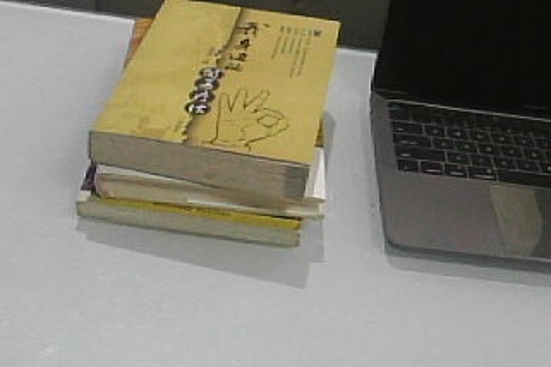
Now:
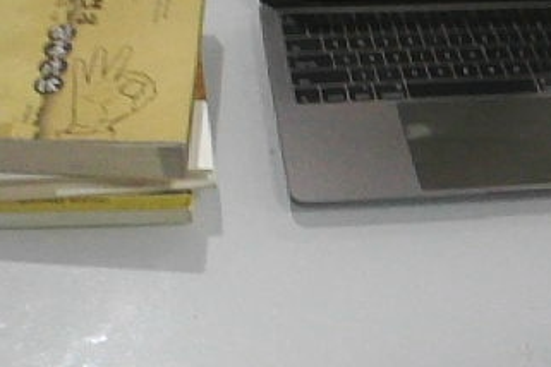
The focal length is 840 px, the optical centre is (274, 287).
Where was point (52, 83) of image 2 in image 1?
[200, 107]
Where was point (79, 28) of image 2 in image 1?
[226, 72]
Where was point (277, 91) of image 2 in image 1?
[381, 158]
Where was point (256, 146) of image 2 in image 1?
[358, 198]
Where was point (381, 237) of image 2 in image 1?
[465, 286]
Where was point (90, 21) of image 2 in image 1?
[235, 68]
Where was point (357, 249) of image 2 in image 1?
[443, 292]
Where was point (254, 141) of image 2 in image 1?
[357, 194]
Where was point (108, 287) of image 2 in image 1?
[218, 285]
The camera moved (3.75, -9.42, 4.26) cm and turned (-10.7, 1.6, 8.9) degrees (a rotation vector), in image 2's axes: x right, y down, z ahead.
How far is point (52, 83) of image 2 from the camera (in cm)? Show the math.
In image 1: (200, 107)
Lens distortion: small
Corrected for the turn = (200, 107) rotated by (10.7, -1.6, -8.9) degrees = (130, -49)
Parallax in y = -49 - 83 = -132 px
Pixels from centre = -49 - 287 = -336 px
Depth = (focal length * move down - pixels from centre * move ahead) / parallax = (840 * (-9.42) - (-336) * 4.26) / (-132) = (-7912.8 - (-1431.36)) / (-132) = -6481.44 / (-132) = 49.1 cm
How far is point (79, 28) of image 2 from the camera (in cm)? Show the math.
In image 1: (226, 72)
Lens distortion: small
Corrected for the turn = (226, 72) rotated by (10.7, -1.6, -8.9) degrees = (151, -93)
Parallax in y = -93 - 28 = -121 px
Pixels from centre = -93 - 287 = -380 px
Depth = (focal length * move down - pixels from centre * move ahead) / parallax = (840 * (-9.42) - (-380) * 4.26) / (-121) = (-7912.8 - (-1618.8)) / (-121) = -6294 / (-121) = 52.0 cm
